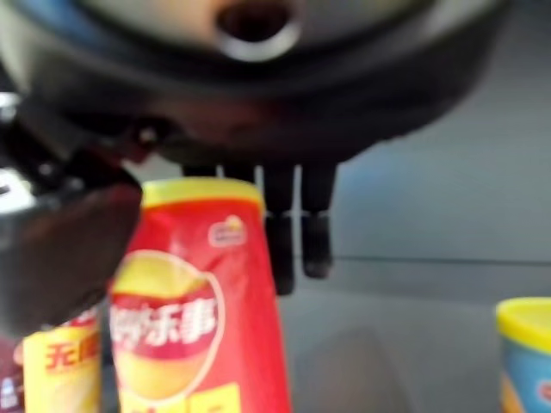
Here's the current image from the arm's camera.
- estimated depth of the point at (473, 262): 205 millimeters
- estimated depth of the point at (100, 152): 60 millimeters
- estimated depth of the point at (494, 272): 198 millimeters
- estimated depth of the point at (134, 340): 74 millimeters
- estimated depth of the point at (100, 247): 70 millimeters
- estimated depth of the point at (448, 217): 214 millimeters
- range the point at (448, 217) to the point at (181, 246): 221 millimeters
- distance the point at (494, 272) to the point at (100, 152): 256 millimeters
